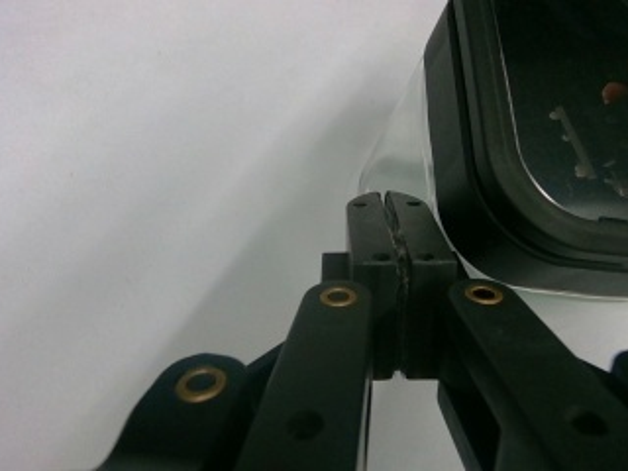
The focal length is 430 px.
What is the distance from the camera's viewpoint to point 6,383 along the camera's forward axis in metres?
0.124

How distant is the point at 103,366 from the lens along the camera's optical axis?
0.129m

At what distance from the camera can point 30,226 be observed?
0.141 m

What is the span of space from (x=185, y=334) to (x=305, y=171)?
7.3 centimetres

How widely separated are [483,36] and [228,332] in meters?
0.109

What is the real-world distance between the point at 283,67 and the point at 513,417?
0.553 ft

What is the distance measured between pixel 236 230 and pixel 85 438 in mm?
74

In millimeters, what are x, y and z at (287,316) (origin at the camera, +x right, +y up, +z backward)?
(-8, -27, -144)

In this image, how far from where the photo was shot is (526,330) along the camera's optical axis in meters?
0.063

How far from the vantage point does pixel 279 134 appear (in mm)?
171

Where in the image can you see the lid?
(603, 148)

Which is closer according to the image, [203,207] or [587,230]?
[587,230]

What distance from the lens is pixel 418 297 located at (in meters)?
0.080

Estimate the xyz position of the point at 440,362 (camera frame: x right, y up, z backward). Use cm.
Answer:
(2.4, -2.4, -7.9)

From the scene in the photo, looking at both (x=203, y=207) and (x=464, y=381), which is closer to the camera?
(x=464, y=381)

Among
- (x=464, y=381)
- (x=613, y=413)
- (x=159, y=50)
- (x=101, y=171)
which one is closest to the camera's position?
(x=613, y=413)

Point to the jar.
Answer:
[405, 163]

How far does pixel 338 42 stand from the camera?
19.7 cm

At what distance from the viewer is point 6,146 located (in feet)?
0.492
